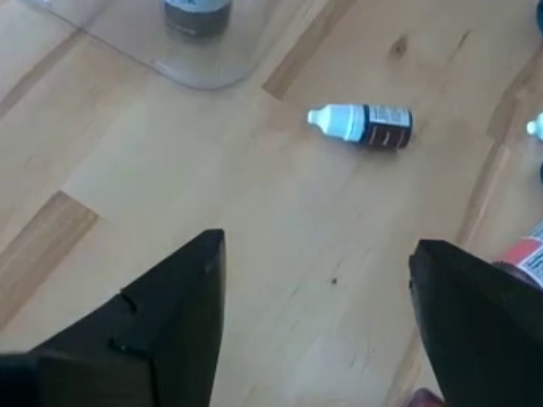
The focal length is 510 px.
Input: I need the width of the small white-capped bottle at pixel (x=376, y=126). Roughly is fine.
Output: 2cm
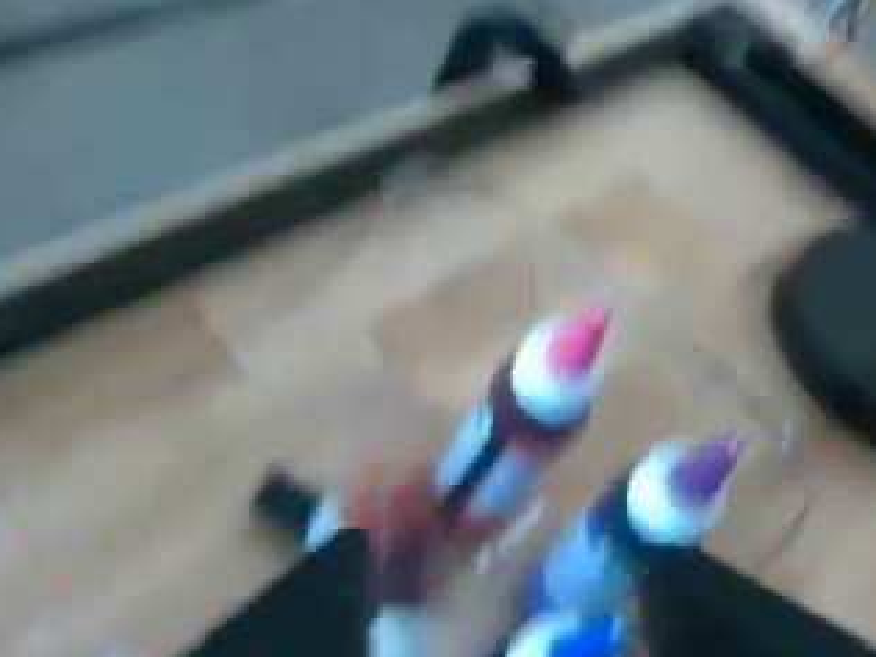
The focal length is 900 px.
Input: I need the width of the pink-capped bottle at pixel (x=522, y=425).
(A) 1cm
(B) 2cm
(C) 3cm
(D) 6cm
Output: (C) 3cm
